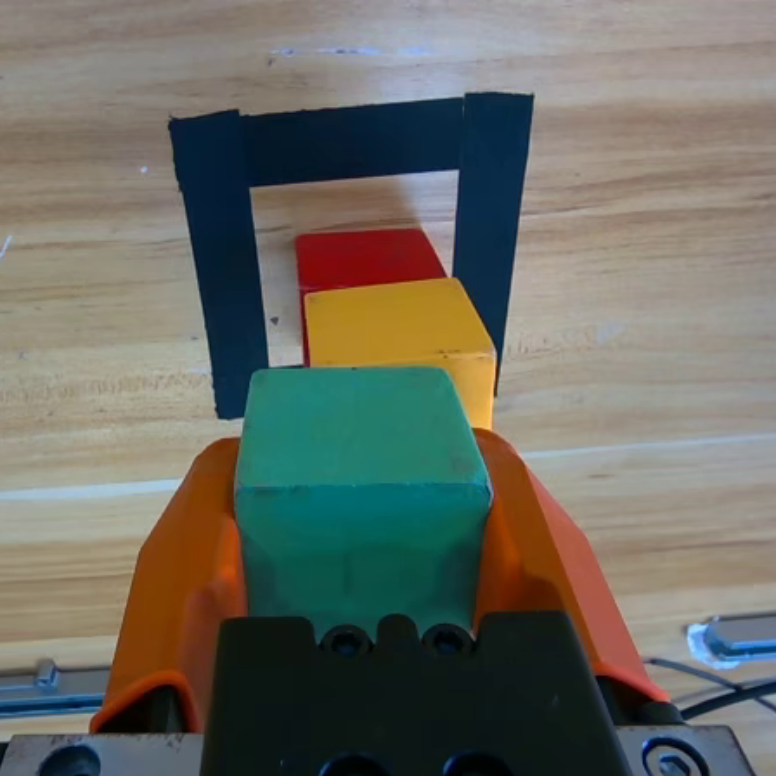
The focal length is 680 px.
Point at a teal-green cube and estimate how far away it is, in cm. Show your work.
Location: (362, 497)
Opposite edges: (236, 504), (491, 499)
Size in the image = √((491 - 236)² + (504 - 499)²) = 255 px
True size ≈ 4.0 cm
Distance from the camera = focal length × true size / size in the image = 680 × 4.0 / 255 = 10.7 cm
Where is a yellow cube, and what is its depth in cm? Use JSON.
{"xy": [423, 321], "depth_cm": 15.9}
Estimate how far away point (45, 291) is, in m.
0.218
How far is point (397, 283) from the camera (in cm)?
17.6
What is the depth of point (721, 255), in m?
0.221
